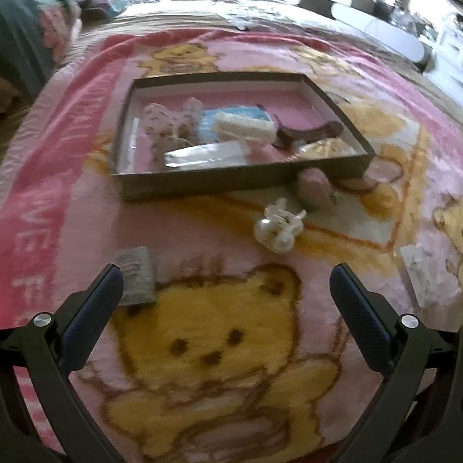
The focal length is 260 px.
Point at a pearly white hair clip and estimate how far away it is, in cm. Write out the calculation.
Location: (278, 225)
Endpoints: (266, 248), (288, 211)
Size in the image = √((288 − 266)² + (248 − 211)²) = 43 px
Real size ≈ 3.7 cm
Depth = focal length × real size / size in the image = 260 × 3.7 / 43 = 22.4 cm
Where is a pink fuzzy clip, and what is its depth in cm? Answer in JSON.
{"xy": [314, 186], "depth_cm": 24.1}
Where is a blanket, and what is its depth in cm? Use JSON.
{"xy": [204, 347], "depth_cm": 16.2}
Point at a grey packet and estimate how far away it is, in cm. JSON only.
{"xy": [135, 274], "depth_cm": 18.0}
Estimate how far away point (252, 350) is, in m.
0.16
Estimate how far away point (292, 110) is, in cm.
38.4
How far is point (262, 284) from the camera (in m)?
0.20
